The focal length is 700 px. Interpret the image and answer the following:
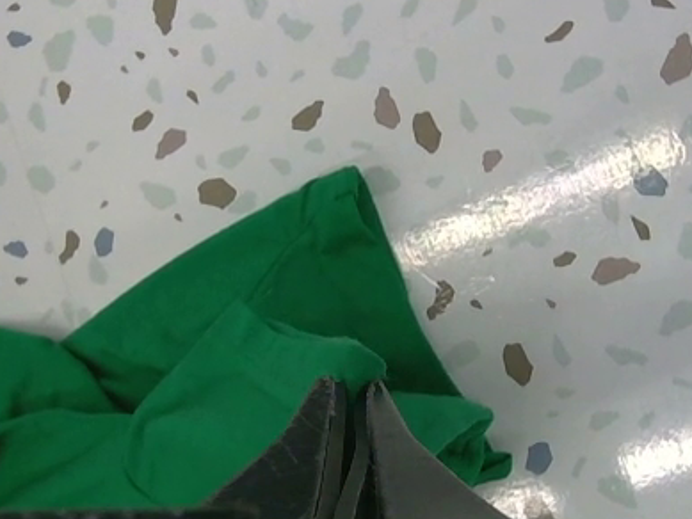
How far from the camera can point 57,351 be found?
0.366m

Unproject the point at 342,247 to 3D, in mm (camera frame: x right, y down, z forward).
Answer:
(-2, -5, 338)

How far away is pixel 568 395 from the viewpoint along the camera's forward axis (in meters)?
0.321

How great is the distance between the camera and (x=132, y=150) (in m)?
0.383

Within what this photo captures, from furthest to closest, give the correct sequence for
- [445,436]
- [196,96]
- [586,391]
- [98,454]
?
[196,96]
[98,454]
[586,391]
[445,436]

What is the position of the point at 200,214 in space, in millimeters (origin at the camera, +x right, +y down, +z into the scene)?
(-77, -23, 372)

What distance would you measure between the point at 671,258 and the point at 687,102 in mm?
70

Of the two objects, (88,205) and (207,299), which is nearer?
(207,299)

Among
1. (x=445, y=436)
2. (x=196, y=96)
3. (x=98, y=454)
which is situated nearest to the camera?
(x=445, y=436)

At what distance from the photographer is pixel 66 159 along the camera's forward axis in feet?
1.291

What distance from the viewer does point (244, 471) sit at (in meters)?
0.091

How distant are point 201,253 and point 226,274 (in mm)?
17

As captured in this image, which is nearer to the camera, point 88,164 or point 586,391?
point 586,391

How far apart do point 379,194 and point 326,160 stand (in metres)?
0.032

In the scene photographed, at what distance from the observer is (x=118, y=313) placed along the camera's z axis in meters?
0.366

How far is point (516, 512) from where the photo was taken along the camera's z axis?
1.065ft

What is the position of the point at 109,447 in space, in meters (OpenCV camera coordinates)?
(-0.118, 0.093, 0.343)

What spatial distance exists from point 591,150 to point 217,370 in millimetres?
203

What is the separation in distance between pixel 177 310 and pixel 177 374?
36 millimetres

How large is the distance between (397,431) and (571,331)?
234 millimetres

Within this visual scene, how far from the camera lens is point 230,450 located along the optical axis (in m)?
0.310

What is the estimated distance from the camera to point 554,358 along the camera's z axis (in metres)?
0.323
